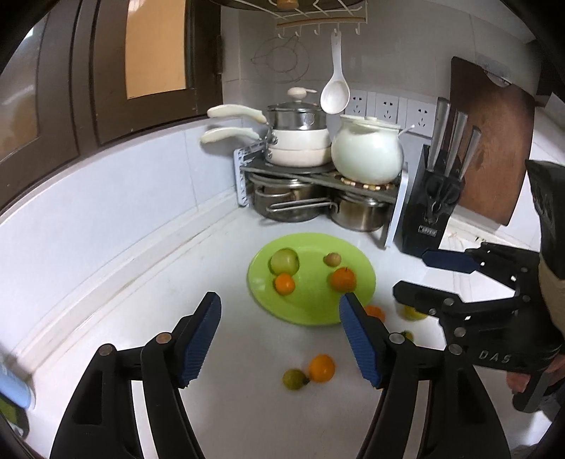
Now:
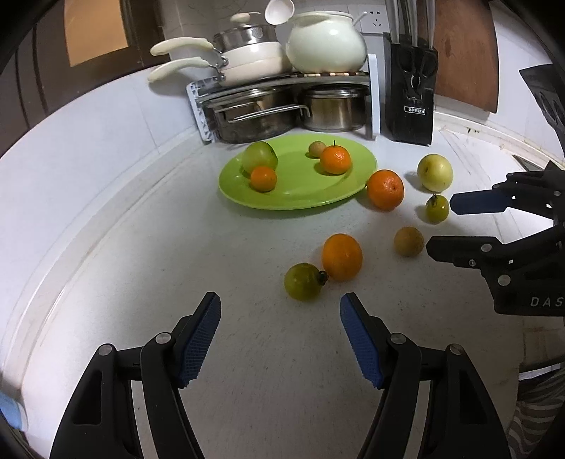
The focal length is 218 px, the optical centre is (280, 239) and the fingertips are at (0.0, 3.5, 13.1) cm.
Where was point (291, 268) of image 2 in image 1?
[289, 370]
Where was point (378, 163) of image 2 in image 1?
[377, 286]
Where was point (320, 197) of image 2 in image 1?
[325, 315]
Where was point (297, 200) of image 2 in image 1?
[307, 313]
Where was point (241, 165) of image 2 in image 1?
[268, 259]
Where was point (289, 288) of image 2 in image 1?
[285, 382]
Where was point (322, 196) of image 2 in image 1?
[327, 315]
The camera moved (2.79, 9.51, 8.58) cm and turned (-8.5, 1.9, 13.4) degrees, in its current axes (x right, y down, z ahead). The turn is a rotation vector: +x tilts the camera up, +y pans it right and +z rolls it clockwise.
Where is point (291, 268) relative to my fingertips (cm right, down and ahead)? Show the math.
Same point in image 1: (289, 370)
Lens distortion: too large to triangulate
Depth ≈ 16.0 cm
Right of the camera = (x - centre x) × depth / focal length = (291 - 280) × 16.0 / 218 = 0.8 cm
Down from the camera = (y - centre y) × depth / focal length = (268 - 239) × 16.0 / 218 = 2.1 cm
From the fingertips = (right, down, depth) - fingertips = (0.8, 2.1, 16.0) - (0.0, 3.5, 13.1) = (0.8, -1.4, 2.9) cm
Between the fingers? no
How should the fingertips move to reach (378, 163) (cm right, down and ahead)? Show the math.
Same point in image 1: (377, 286)
Lens distortion: too large to triangulate
Depth ≈ 29.3 cm
Right of the camera ≈ 15.0 cm
Down from the camera ≈ -11.6 cm
From the fingertips = (right, down, depth) - fingertips = (15.0, -11.6, 29.3) - (0.0, 3.5, 13.1) = (15.0, -15.1, 16.2) cm
Between the fingers? no
